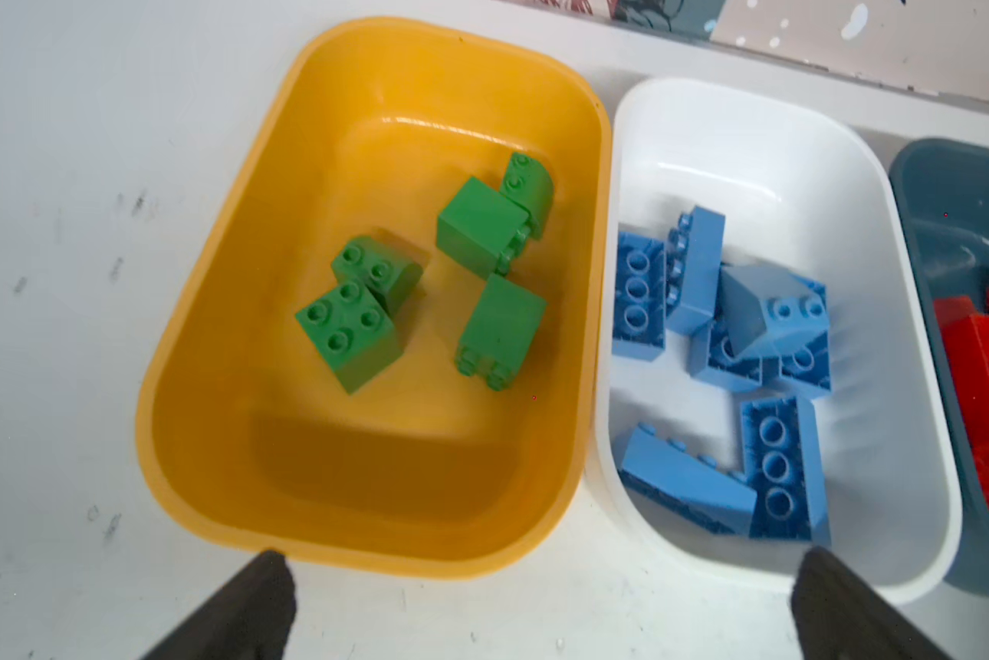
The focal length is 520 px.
<question>Would the small blue brick near (693, 246) appear on the left or right if this photo were shown mirrored?</question>
<answer>Left</answer>
<question>Moving from the green brick near (499, 333) to the small blue brick near (693, 246), does the horizontal pixel coordinate increase?</question>
<answer>Yes</answer>
<question>When carrying the yellow tub near (422, 473) past obstacles, does the arm need less clearance than with the green brick near (499, 333)?</question>
<answer>No</answer>
